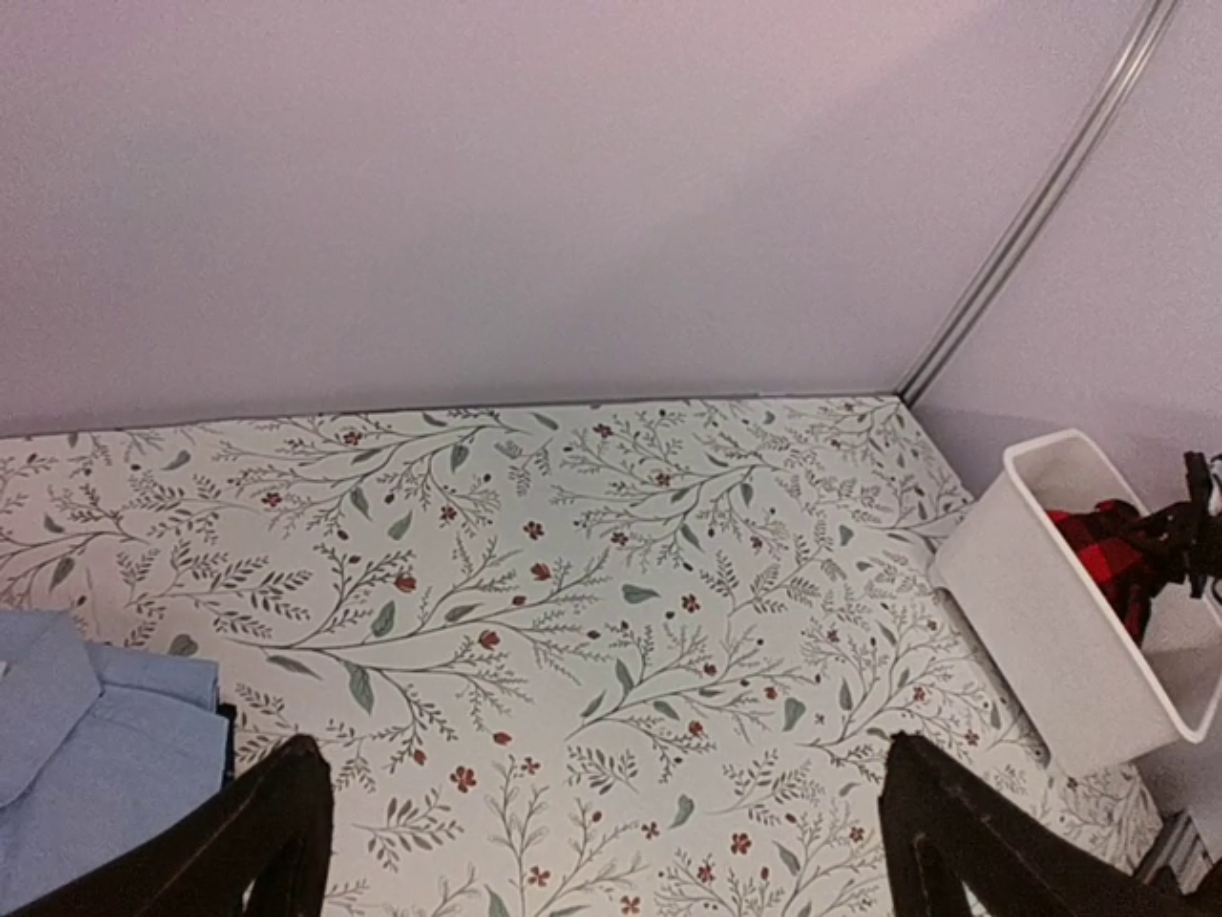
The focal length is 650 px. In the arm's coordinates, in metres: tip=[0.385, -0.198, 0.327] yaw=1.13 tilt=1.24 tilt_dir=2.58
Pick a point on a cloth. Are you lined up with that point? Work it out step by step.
Cloth: at (111, 734)
Spot straight below the gripper: (430, 900)
Error right in the picture ~ -0.177 m
Error up in the picture ~ 0.036 m
Picture right, in the arm's axes = (cos(yaw), sin(yaw)) = (cos(1.13), sin(1.13)) = (0.427, 0.904)
Picture up, in the arm's axes = (-sin(yaw), cos(yaw)) = (-0.904, 0.427)
Move = error right * picture right + error up * picture up = -0.177 * (0.427, 0.904) + 0.036 * (-0.904, 0.427) = (-0.108, -0.145) m
Target = tip + move = (0.385, -0.198) + (-0.108, -0.145) = (0.277, -0.343) m
Length of the move = sqrt((-0.108)**2 + (-0.145)**2) = 0.181 m
Lined up (within 0.02 m)? 0.181 >= 0.02, so no
